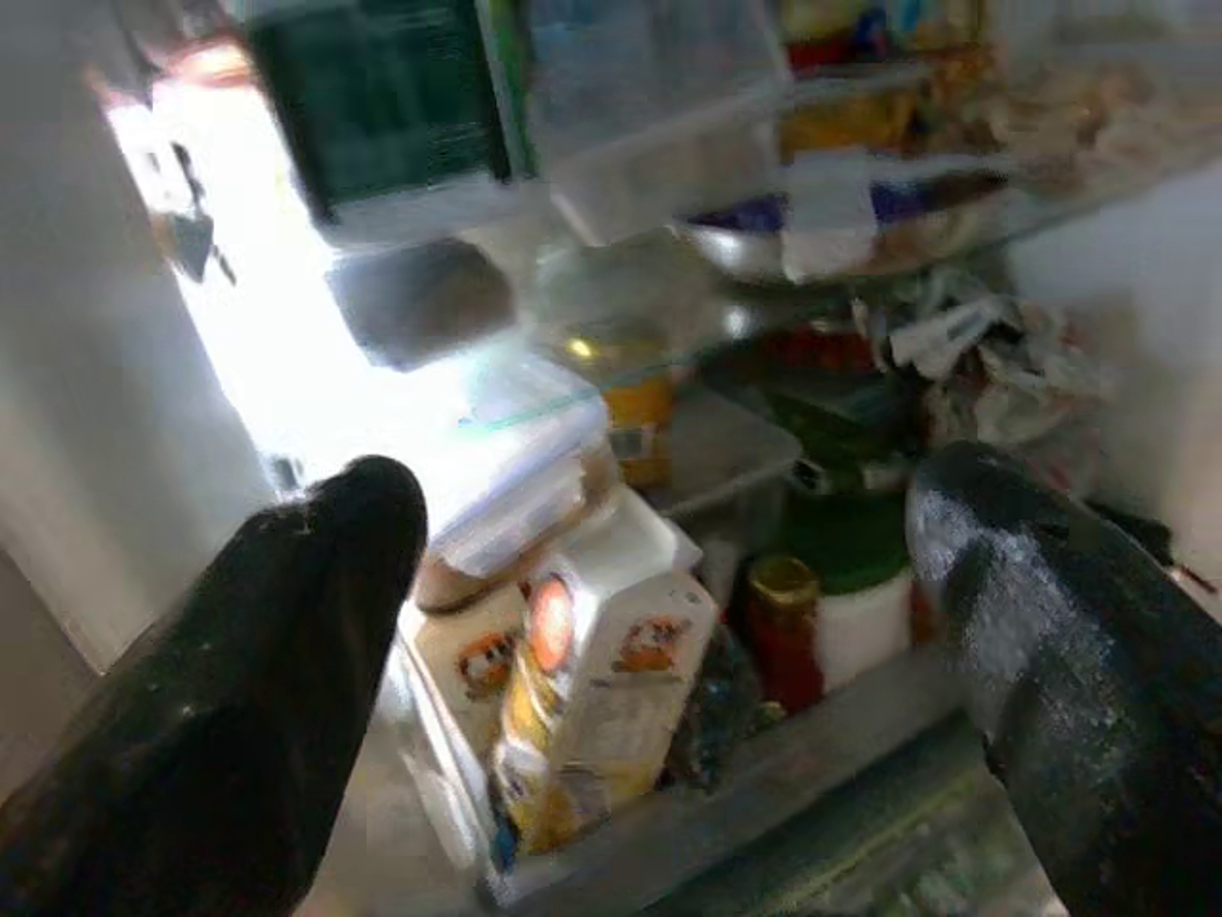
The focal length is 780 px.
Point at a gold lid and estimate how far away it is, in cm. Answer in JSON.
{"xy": [787, 583], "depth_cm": 43.0}
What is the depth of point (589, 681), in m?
0.368
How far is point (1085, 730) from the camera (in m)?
0.065
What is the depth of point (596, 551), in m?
0.378
